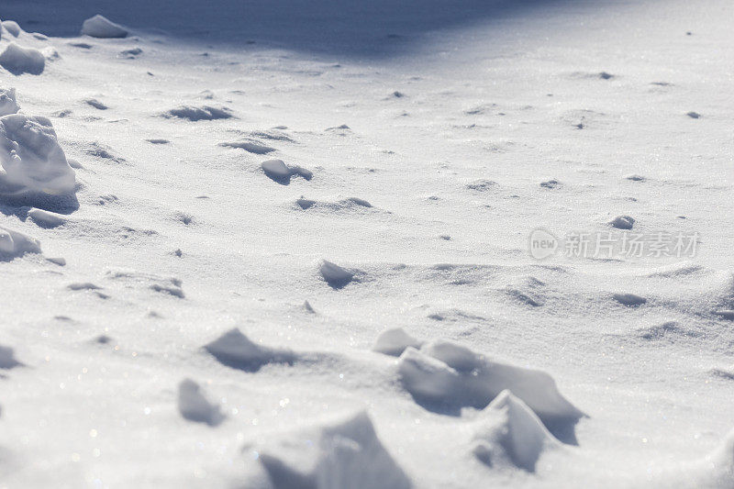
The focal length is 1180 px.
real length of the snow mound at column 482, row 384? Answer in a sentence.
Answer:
My estimate is 23 centimetres.
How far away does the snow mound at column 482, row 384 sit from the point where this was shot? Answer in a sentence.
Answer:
I'd estimate 141 centimetres.
